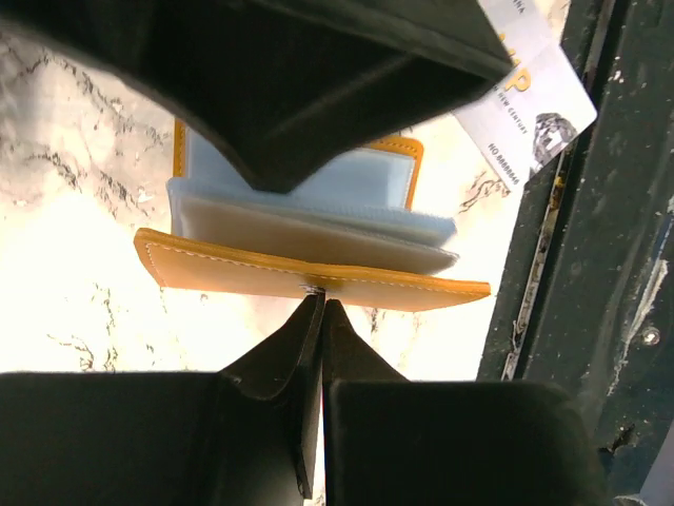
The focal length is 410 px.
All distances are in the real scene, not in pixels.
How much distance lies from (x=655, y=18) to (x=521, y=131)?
0.078 meters

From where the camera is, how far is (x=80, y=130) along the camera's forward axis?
0.514 feet

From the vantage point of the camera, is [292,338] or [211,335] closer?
[292,338]

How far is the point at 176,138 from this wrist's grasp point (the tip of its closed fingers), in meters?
0.090

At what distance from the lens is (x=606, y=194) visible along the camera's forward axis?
0.701 ft

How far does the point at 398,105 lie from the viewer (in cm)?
8.7

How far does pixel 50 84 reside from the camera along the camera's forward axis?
5.89 inches

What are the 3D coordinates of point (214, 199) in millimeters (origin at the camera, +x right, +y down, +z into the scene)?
(-36, -17, 119)

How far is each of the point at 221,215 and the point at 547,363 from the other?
0.217 metres

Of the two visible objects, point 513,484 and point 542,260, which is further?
point 542,260

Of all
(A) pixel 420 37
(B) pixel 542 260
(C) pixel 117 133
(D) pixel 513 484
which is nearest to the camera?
(D) pixel 513 484

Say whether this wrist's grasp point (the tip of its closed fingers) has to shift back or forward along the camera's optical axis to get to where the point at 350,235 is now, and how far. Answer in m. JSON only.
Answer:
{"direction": "back", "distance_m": 0.025}

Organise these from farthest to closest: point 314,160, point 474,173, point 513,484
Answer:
point 474,173 > point 314,160 > point 513,484

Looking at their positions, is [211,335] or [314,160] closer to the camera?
[314,160]

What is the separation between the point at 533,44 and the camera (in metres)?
0.178

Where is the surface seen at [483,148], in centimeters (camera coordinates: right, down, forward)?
(6.7, -5.1, 19.0)

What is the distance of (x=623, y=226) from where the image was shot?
0.222m

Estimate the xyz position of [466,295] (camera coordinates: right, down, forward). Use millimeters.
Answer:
(37, 11, 122)

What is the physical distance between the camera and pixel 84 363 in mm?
189

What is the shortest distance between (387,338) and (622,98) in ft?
0.541

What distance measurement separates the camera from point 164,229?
175mm

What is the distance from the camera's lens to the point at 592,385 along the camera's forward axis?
0.257 meters

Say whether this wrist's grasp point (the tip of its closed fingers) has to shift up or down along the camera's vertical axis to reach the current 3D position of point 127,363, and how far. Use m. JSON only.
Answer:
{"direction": "down", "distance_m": 0.031}

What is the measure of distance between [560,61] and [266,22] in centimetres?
16.9

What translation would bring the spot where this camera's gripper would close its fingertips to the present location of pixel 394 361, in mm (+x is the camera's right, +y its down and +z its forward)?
(36, 37, 73)

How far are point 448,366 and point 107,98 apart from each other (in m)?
0.206

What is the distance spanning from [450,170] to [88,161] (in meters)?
0.153
